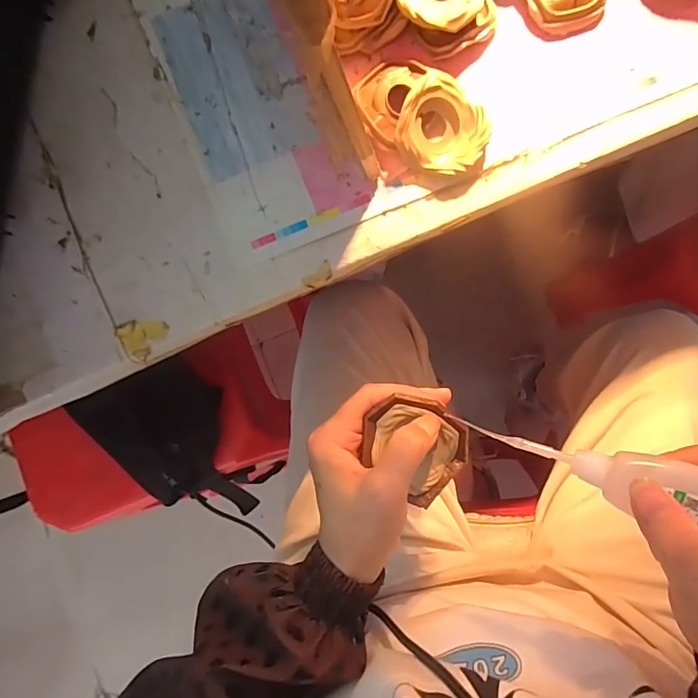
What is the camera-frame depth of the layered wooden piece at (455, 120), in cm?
24.8
